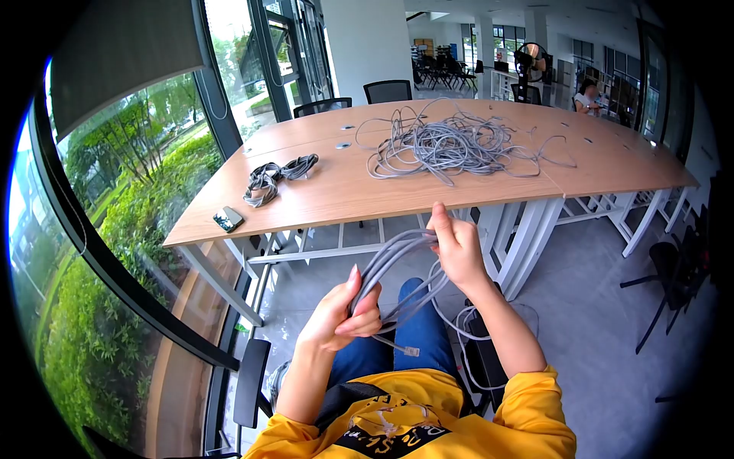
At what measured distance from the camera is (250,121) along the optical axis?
118.15 inches

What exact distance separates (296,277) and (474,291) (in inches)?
59.10

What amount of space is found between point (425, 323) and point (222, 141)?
4.860ft

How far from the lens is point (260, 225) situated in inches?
24.16

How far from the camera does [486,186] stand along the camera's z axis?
60.9cm

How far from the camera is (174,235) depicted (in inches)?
25.72

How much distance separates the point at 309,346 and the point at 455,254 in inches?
7.79

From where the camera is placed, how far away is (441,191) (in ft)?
2.036

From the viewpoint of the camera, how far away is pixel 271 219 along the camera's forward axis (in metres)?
0.630

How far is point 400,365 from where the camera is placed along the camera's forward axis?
1.702 feet

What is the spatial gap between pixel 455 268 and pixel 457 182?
462 millimetres

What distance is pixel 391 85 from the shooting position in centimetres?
205.5

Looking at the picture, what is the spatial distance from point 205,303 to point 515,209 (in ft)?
6.068

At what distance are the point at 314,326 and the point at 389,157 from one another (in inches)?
25.82

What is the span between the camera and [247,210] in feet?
2.271

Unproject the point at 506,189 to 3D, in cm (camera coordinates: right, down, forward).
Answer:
(40.1, -11.7, 59.2)

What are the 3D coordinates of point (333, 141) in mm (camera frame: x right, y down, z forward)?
(-158, -405, 1014)

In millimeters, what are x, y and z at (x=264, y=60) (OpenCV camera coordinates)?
(-1114, -1827, 1879)
